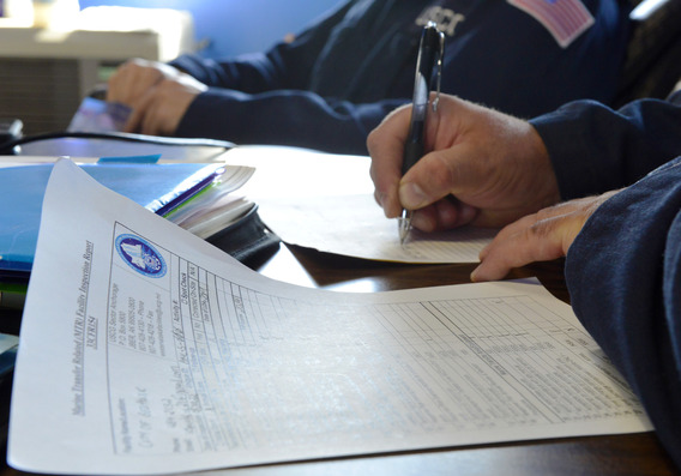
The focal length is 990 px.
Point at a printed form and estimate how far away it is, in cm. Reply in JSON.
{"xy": [272, 357], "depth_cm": 41.9}
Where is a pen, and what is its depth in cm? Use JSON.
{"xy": [421, 106], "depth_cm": 60.4}
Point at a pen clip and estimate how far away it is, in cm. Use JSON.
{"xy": [439, 70], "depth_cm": 61.4}
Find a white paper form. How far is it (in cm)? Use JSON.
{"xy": [342, 209], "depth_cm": 64.4}
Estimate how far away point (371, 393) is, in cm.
40.2
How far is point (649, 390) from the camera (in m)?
0.393
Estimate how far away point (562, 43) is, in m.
0.933
